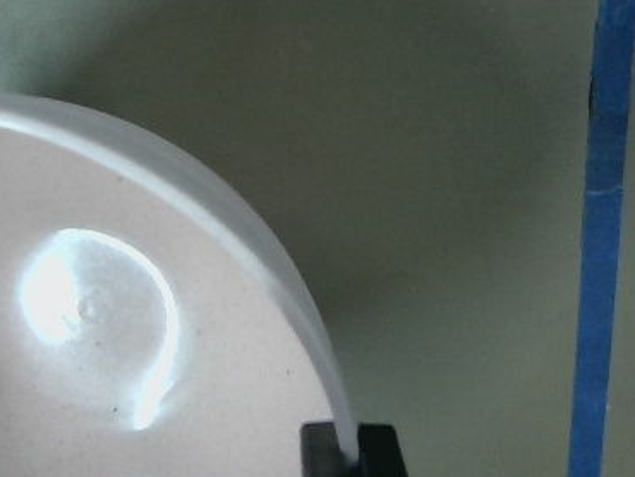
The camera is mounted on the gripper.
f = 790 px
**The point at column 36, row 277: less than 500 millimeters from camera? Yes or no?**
Yes.

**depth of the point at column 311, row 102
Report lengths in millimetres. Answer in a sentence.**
In this image, the depth of the point at column 311, row 102 is roughly 217 millimeters.

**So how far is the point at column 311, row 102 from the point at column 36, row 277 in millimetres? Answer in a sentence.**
The real-world distance between the point at column 311, row 102 and the point at column 36, row 277 is approximately 90 millimeters.

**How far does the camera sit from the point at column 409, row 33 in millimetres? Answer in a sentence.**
Looking through the camera, the point at column 409, row 33 is about 207 millimeters away.

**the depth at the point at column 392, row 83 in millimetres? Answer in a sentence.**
The camera is separated from the point at column 392, row 83 by 212 millimeters.

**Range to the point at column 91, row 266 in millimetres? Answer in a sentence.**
The point at column 91, row 266 appears at a camera distance of 218 millimeters.

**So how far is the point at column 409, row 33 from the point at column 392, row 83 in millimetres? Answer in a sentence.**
Measured point to point, the point at column 409, row 33 and the point at column 392, row 83 are 14 millimeters apart.

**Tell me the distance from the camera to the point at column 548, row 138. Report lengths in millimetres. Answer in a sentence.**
The range from the camera to the point at column 548, row 138 is 214 millimeters.

